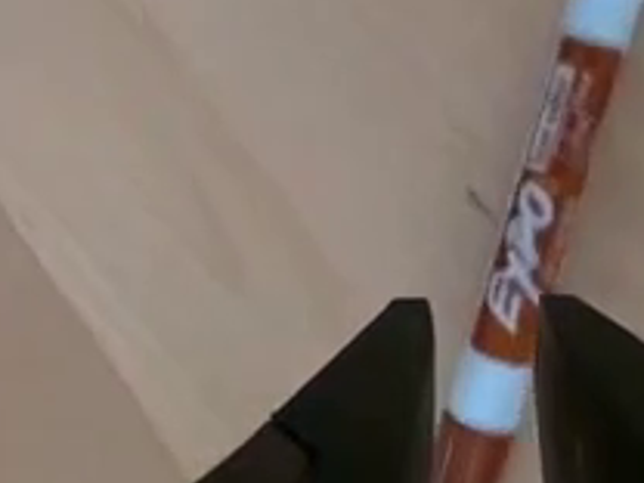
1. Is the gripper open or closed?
It is open.
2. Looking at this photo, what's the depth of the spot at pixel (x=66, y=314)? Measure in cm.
About 18.9 cm
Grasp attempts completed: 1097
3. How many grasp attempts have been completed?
A total of 1097 grasp attempts have been completed.
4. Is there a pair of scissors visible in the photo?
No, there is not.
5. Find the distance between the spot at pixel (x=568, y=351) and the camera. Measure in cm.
About 9.2 cm
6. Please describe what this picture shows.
The picture shows a reddish-brown and white Expo marker lying on a light brown surface, with two dark gripper fingers at the bottom edge.
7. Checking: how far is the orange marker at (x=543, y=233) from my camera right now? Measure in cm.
About 14.1 cm
